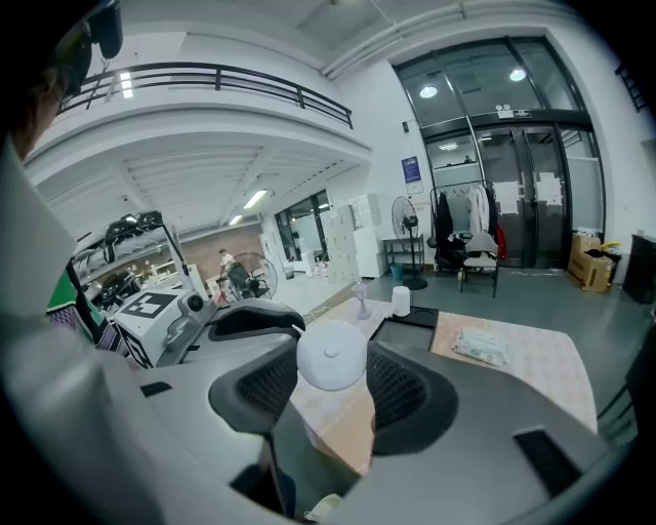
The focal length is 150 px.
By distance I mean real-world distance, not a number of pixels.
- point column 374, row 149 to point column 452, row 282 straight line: 2.9 metres
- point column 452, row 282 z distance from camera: 2.2 metres
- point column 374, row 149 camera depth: 2.7 metres
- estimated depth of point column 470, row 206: 1.9 metres
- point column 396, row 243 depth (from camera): 3.0 metres
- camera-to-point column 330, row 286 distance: 3.8 metres
